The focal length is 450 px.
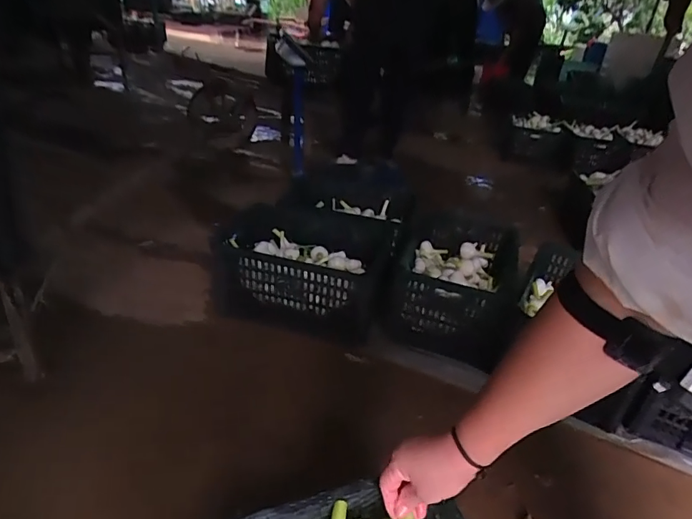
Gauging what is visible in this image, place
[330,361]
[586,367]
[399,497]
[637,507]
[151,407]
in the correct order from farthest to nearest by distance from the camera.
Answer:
[330,361]
[151,407]
[637,507]
[399,497]
[586,367]

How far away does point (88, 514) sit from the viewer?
3.023ft

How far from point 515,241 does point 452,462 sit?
3.594 ft

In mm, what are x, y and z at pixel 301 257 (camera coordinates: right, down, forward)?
(-132, -5, 1337)

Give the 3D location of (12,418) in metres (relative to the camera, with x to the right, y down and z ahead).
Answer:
(-0.671, 0.321, 0.912)

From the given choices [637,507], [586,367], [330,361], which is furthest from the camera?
[330,361]

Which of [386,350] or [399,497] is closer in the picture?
[399,497]

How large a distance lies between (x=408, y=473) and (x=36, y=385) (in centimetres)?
85.5

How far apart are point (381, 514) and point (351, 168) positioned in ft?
6.291

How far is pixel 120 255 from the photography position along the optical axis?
1.385 meters

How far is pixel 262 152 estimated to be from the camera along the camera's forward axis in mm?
2711

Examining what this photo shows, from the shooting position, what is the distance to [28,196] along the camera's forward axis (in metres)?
1.312

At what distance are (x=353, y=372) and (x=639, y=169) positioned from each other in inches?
35.24

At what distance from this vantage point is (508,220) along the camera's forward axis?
2.097m

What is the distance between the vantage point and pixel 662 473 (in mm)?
936

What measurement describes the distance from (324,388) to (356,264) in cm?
40.5

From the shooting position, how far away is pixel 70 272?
1.216 meters

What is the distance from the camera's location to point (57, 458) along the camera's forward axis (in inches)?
36.58

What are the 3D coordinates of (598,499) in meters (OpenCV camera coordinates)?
(0.491, 0.468, 0.880)

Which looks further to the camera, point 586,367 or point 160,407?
point 160,407

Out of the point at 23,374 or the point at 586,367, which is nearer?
the point at 586,367

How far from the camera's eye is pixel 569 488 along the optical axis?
2.959 ft

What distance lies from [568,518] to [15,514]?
1054 millimetres
